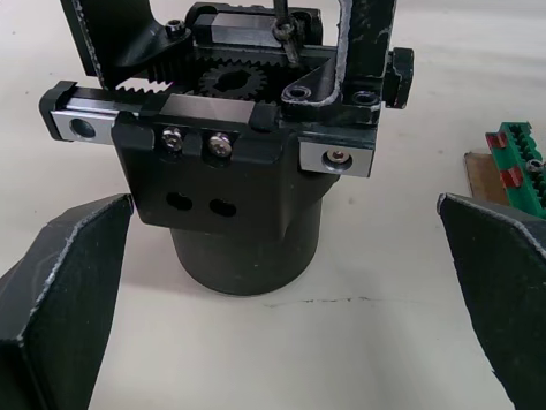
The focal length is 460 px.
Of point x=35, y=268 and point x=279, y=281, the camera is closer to point x=35, y=268.
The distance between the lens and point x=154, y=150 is 8.6 centimeters.
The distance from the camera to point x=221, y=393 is 11.5 centimeters.
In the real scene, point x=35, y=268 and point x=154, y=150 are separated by 3.1 centimeters, point to point.
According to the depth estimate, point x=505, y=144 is 15.8 centimeters from the camera.
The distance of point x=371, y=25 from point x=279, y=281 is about 7.6 centimeters.
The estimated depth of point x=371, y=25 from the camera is 7.8 centimeters.
